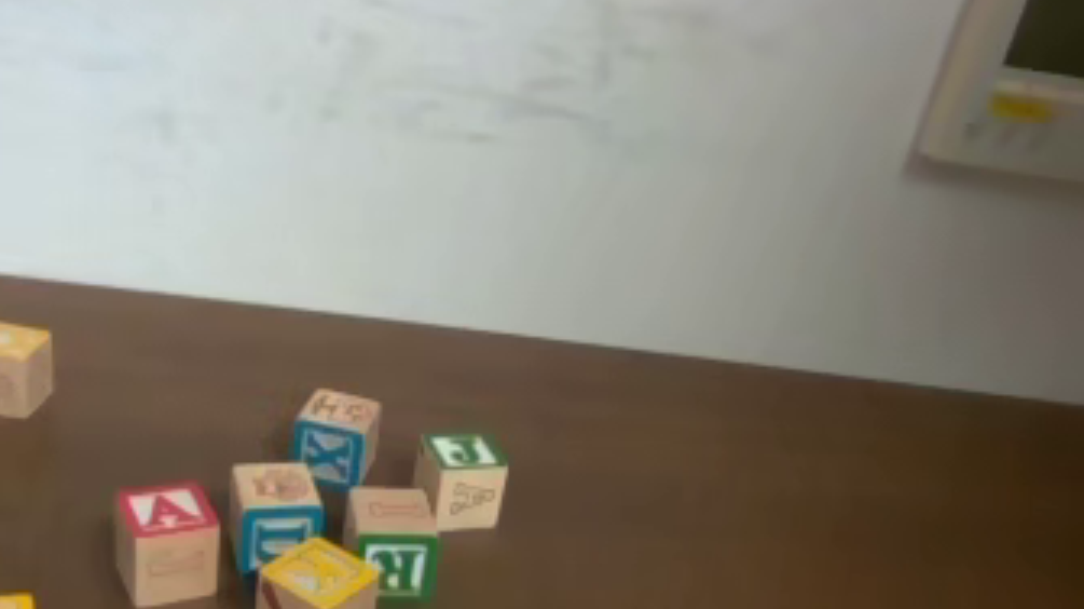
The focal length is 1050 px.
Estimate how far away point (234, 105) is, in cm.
57.7
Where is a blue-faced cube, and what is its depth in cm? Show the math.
Pixel: (338, 419)
Endpoints: (296, 430), (375, 450)
Size in the image = sqrt((375 - 296)**2 + (450 - 430)**2) = 81 px
Real size ~ 3.4 cm
Depth = focal length * real size / size in the image = 1050 * 3.4 / 81 = 44.1 cm
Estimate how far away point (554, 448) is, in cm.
52.6
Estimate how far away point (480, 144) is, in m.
0.599
